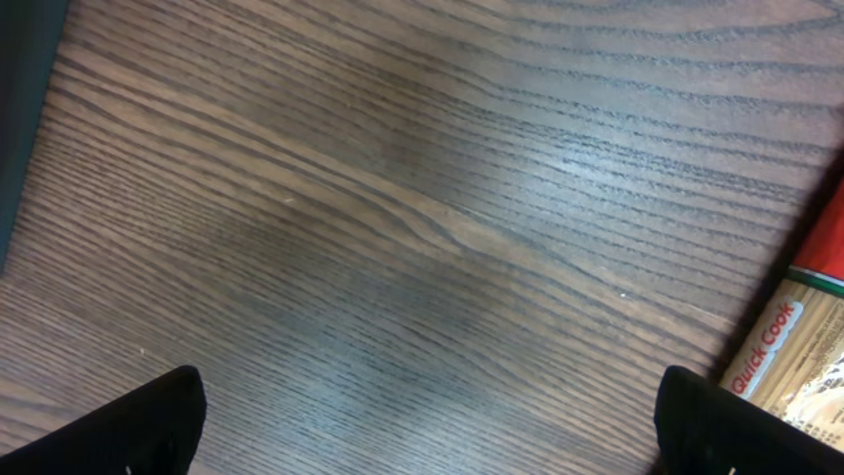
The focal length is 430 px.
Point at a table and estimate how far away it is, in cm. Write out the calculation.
Location: (397, 238)
Edges: (13, 237), (778, 237)
Size in pixels = 778 − 13 = 765 px
Actual size ≈ 33.2 cm
Depth = focal length × actual size / size in pixels = 430 × 33.2 / 765 = 18.7 cm
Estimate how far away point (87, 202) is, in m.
0.19
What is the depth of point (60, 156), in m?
0.19
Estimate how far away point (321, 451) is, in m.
0.20
